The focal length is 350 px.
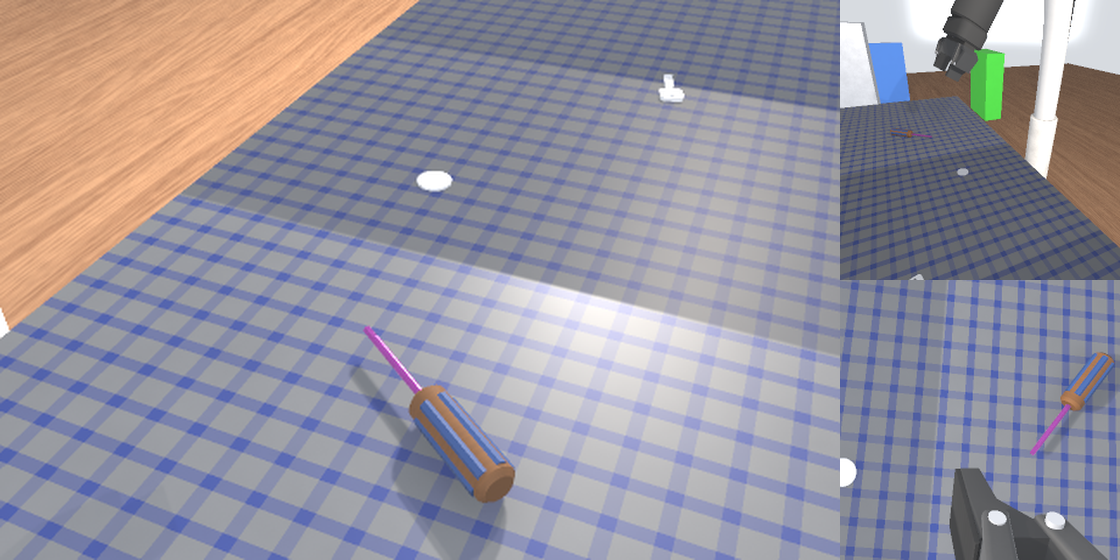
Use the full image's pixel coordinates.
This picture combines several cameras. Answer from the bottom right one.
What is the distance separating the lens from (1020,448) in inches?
14.52

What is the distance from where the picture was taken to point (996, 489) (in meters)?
0.360

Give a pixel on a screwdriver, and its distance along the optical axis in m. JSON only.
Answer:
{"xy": [1080, 390], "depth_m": 0.364}

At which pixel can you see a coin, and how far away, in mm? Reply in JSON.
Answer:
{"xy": [842, 472], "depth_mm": 312}

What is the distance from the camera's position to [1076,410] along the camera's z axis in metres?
0.388

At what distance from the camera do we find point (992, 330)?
0.362m

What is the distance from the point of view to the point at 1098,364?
0.372 metres
